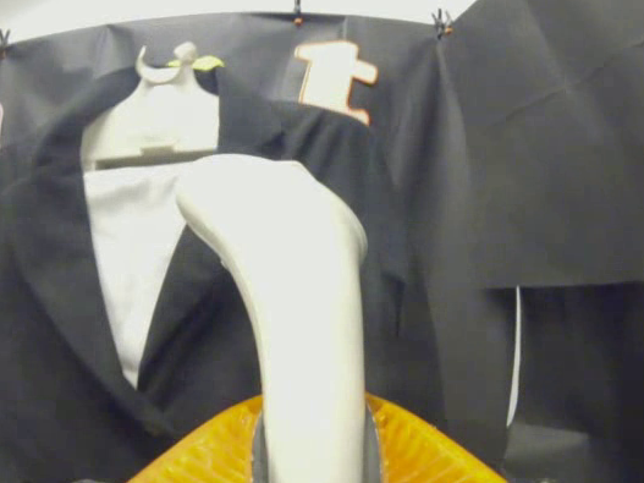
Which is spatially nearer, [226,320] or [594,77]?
[226,320]

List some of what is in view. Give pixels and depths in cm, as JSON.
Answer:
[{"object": "dark jacket", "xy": [43, 331], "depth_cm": 23.0}, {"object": "garment steamer", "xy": [292, 331], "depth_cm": 11.3}, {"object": "smooth white shirt", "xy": [130, 265], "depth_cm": 26.9}]

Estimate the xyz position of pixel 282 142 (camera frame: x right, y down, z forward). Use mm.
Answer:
(-32, -93, 311)

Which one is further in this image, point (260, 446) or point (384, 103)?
point (384, 103)

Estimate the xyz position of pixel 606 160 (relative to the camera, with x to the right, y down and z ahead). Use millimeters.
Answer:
(424, -137, 460)

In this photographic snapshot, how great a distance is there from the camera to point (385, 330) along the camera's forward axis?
10.97 inches

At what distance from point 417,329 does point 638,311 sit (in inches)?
17.70

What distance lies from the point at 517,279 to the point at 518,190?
190mm

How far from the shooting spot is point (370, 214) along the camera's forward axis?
30.7 centimetres

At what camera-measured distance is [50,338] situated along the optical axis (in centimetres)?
23.0

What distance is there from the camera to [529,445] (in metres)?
0.689

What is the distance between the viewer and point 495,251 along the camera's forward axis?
726mm

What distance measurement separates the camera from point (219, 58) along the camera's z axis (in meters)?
0.781

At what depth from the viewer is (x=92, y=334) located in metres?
0.225

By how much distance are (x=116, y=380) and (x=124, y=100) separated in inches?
10.83

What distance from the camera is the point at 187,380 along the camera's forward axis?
251 mm

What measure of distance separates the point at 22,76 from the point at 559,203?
1.161m

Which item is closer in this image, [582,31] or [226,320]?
[226,320]
